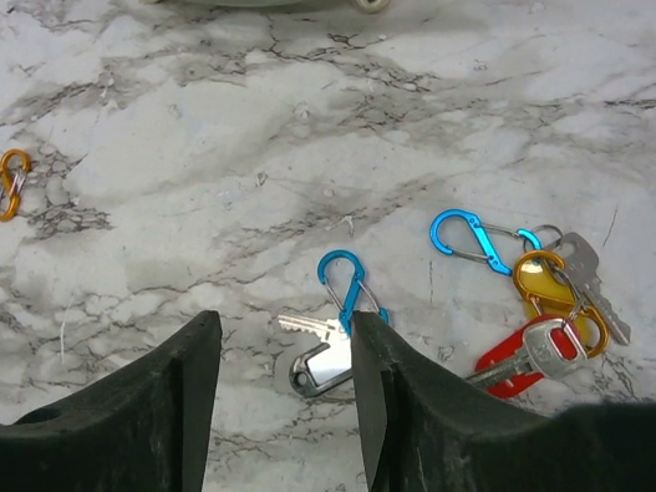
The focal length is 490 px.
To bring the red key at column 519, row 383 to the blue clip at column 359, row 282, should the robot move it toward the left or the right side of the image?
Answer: Left
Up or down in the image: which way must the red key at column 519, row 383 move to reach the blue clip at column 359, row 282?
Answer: Up
